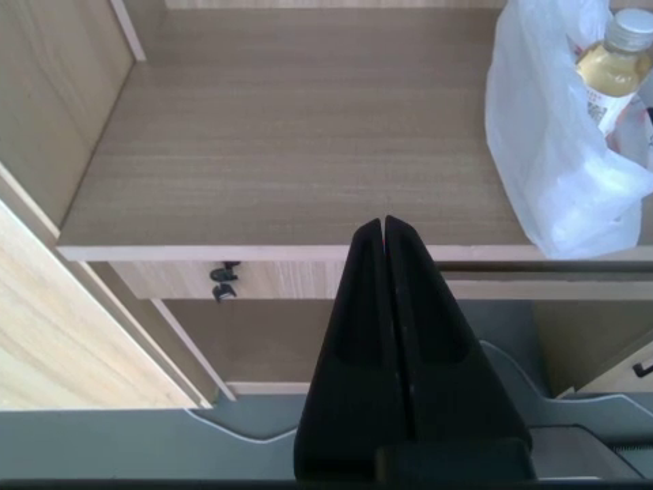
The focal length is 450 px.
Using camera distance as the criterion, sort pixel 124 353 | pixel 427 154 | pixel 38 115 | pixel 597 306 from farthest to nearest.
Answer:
pixel 597 306
pixel 124 353
pixel 427 154
pixel 38 115

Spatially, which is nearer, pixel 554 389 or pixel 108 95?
pixel 108 95

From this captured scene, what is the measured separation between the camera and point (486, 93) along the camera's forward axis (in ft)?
1.917

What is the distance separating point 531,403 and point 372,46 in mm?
914

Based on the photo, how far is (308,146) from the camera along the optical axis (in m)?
0.578

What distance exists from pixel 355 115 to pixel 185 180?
24.0 cm

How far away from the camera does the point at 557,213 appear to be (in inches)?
16.61

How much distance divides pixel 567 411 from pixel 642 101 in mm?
802

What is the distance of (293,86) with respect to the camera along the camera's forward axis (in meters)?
0.651

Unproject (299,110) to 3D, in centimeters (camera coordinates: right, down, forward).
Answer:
(-3.7, -18.2, 61.9)

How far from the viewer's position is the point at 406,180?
54.3 centimetres

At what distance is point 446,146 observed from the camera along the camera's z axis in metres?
0.576

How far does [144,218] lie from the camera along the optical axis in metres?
0.517

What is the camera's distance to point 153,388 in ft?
3.093

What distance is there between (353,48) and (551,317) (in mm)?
819

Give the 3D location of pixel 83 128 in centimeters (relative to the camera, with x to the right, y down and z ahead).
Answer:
(-30.0, -14.3, 56.3)

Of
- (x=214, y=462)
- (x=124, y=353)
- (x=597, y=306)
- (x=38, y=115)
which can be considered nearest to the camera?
(x=38, y=115)

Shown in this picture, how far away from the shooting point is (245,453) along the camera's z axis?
1063 millimetres

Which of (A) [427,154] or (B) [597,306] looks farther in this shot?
(B) [597,306]

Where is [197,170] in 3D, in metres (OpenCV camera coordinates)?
(-0.159, -0.090, 0.558)

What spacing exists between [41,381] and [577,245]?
100.6 cm

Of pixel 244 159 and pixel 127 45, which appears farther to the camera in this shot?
pixel 127 45

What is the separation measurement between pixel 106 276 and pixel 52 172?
157 mm
